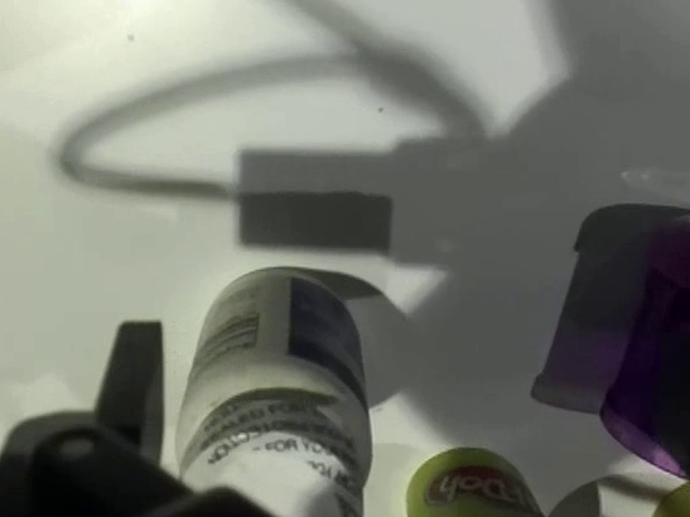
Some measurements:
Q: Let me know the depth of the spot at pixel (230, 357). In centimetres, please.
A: 21.4 centimetres
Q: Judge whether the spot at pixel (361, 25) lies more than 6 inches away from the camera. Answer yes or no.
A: yes
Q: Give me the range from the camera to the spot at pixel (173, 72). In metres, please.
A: 0.248 metres
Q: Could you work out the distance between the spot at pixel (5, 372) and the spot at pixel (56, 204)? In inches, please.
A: 2.3 inches
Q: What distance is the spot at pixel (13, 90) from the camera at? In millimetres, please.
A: 248 millimetres
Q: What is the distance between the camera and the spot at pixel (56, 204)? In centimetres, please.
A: 26.0 centimetres
